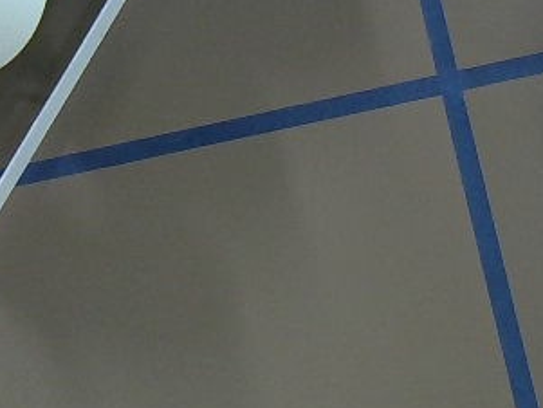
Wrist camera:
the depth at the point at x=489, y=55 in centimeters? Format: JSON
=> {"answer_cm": 39.1}
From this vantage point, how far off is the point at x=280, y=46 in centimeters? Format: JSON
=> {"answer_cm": 40.1}
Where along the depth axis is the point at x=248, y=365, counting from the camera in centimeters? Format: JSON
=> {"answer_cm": 38.1}
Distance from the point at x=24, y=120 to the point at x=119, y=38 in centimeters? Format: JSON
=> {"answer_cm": 5.9}
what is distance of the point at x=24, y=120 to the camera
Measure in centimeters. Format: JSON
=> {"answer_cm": 40.7}
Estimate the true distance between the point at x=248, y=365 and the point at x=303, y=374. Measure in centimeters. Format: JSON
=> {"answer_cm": 2.6}
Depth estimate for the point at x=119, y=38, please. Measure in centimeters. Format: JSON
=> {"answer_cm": 40.9}
